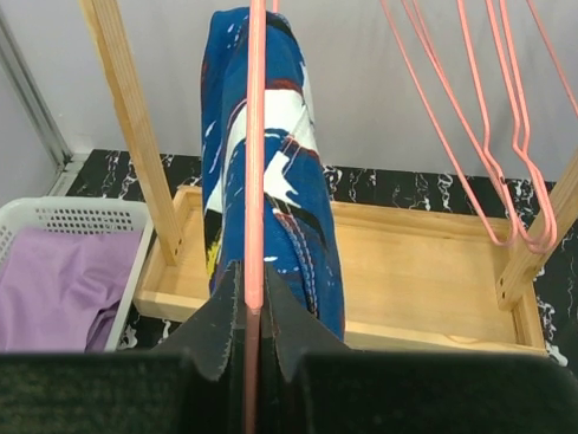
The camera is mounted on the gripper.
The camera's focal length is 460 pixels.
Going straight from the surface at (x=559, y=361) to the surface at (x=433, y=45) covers 19 inches.
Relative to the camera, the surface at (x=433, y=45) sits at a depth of 28 inches.
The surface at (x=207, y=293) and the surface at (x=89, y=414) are 28 inches apart.
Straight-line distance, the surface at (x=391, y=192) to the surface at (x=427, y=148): 4 inches.
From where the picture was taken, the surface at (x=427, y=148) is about 34 inches away.
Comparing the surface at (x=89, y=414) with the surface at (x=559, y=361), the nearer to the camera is the surface at (x=89, y=414).
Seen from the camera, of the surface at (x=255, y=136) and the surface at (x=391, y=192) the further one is the surface at (x=391, y=192).
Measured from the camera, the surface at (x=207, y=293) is 29 inches away.
